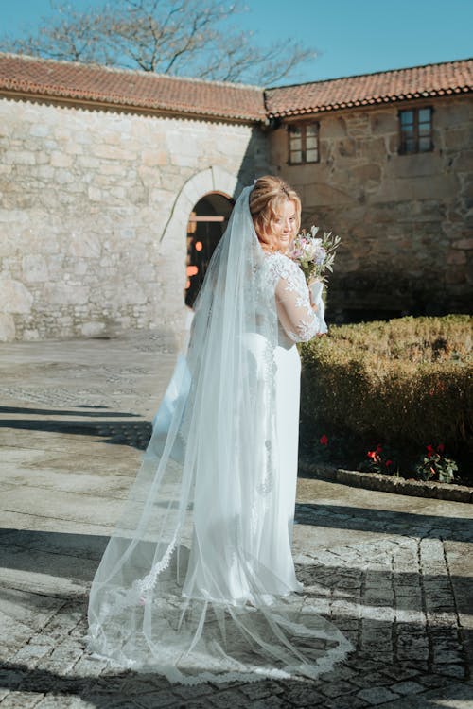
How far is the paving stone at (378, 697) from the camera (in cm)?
266.8
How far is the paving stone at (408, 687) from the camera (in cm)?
272.1
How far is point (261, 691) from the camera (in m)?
2.730
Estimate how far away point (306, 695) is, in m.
2.674
